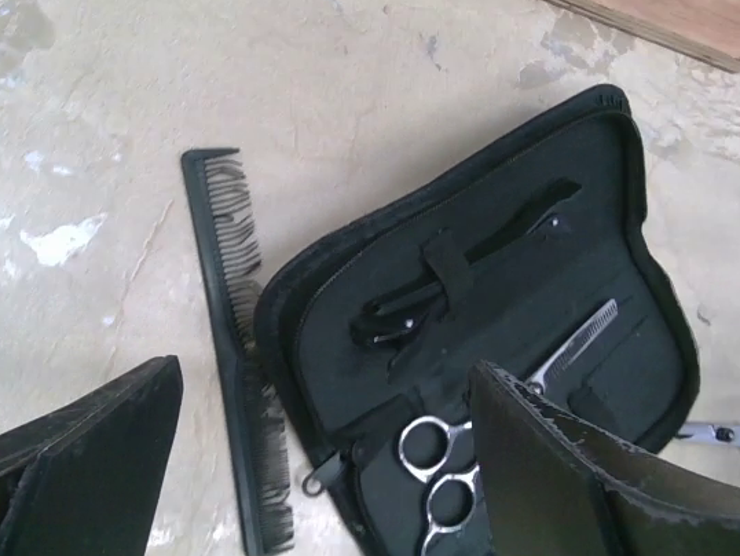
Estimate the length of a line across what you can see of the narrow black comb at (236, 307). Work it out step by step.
True span ~ 17.1 cm
Opposite edges: (211, 149), (276, 551)
Span in pixels = sqrt((276 - 211)**2 + (551 - 149)**2) = 407 px
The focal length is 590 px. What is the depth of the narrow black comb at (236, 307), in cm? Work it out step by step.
Distance from the camera = focal length * true span / span in pixels = 590 * 17.1 / 407 = 24.8 cm
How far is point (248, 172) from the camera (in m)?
0.253
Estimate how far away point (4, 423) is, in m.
0.215
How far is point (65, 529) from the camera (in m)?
0.087
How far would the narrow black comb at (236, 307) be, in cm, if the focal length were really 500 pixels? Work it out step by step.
Distance from the camera = focal length * true span / span in pixels = 500 * 17.1 / 407 = 21.0 cm
